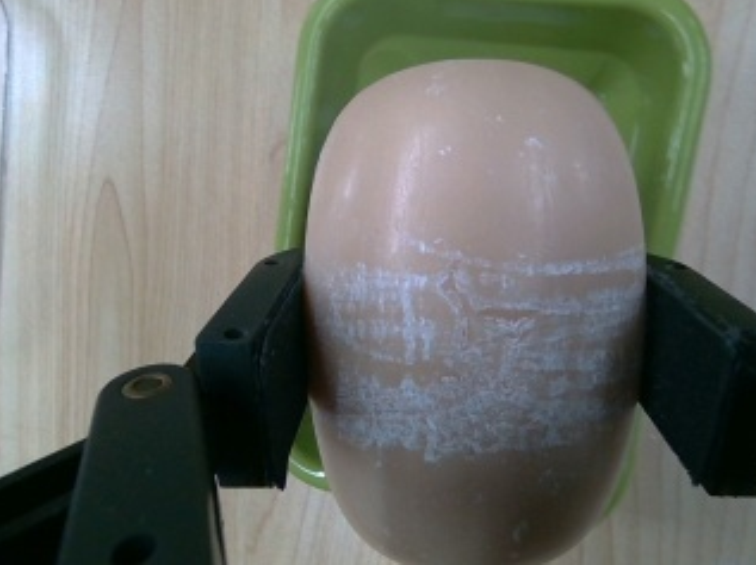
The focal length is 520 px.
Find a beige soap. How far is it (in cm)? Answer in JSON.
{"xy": [475, 263], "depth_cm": 6.5}
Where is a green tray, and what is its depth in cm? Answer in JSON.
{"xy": [621, 39], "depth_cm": 11.5}
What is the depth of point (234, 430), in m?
0.066
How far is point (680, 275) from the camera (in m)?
0.081
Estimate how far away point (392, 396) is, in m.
0.070
